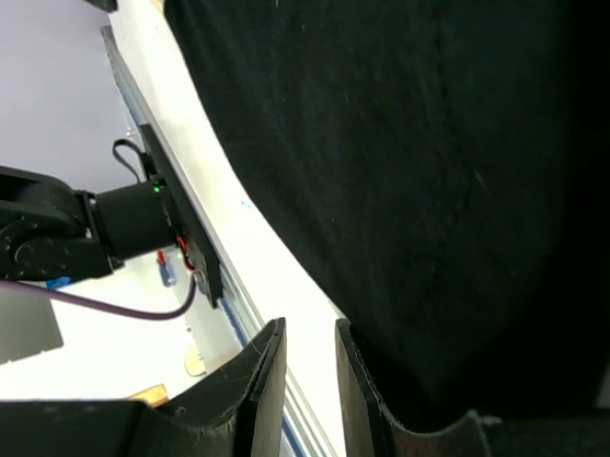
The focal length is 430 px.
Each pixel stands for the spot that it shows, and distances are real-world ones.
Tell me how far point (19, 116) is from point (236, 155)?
0.531m

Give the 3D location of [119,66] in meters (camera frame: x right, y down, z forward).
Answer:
(-0.210, -0.185, 0.497)

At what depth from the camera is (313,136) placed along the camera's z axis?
0.122 m

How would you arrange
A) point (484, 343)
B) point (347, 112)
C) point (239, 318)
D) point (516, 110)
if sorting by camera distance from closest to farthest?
point (516, 110)
point (484, 343)
point (347, 112)
point (239, 318)

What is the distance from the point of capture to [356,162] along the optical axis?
0.107 m

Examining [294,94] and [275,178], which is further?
[275,178]

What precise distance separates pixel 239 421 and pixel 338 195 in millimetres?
68

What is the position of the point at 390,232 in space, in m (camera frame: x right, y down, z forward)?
(0.020, 0.001, 0.102)

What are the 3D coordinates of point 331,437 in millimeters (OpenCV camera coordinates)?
(14, 112, 224)

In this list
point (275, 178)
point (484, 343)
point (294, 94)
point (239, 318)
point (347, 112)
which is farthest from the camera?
point (239, 318)

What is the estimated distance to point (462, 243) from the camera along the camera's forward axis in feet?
0.265

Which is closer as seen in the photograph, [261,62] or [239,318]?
[261,62]

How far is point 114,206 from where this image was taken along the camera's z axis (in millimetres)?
356

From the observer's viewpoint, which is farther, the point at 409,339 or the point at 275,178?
the point at 275,178

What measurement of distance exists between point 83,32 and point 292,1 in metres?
0.538

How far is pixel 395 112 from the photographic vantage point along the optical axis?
0.289 feet

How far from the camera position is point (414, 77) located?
0.260ft

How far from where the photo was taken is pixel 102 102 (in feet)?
1.999

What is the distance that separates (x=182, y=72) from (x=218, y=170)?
2.43 inches

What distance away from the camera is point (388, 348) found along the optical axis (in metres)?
0.113

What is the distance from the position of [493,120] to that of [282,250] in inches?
5.51

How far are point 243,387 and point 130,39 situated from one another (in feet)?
1.352

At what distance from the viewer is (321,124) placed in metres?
0.116
